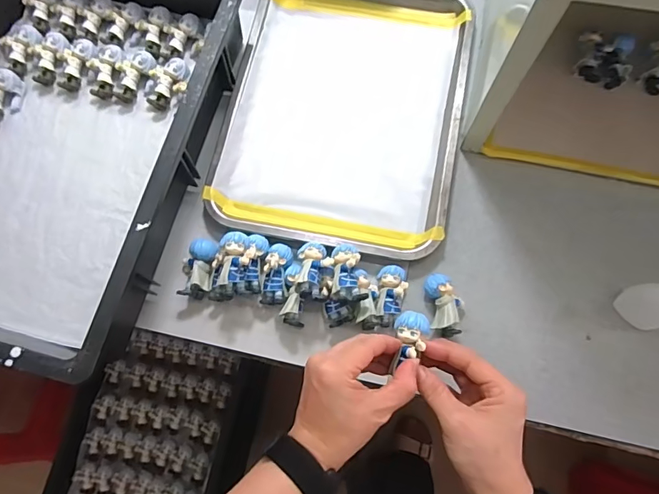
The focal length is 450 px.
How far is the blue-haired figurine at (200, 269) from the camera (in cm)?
47.3
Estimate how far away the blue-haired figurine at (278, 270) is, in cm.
46.4
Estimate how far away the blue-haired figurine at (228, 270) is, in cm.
45.1
